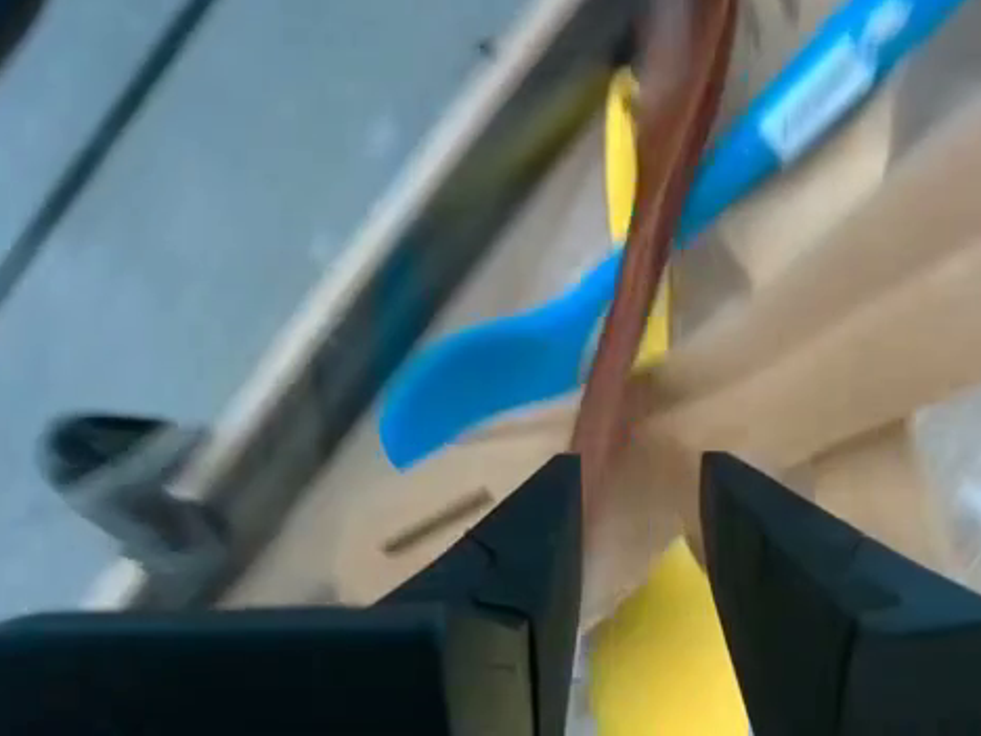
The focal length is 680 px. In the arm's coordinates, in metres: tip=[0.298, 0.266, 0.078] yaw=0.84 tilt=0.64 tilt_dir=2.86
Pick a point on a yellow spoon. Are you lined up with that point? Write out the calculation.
Yellow spoon: pixel (642, 653)
Going straight down, the gripper lands at: (677, 488)
Error right in the picture: about -0.019 m
Error up in the picture: about -0.040 m
Picture right, in the arm's axes = (cos(yaw), sin(yaw)) = (cos(0.84), sin(0.84)) = (0.667, 0.745)
Picture up, in the arm's axes = (-sin(yaw), cos(yaw)) = (-0.745, 0.667)
Move = error right * picture right + error up * picture up = -0.019 * (0.667, 0.745) + (-0.040) * (-0.745, 0.667) = (0.017, -0.041) m
New position = tip + move = (0.298, 0.266) + (0.017, -0.041) = (0.315, 0.225) m
Length of the move = sqrt(0.017^2 + (-0.041)^2) = 0.044 m
Lined up (within 0.02 m)? 0.044 >= 0.02, so no
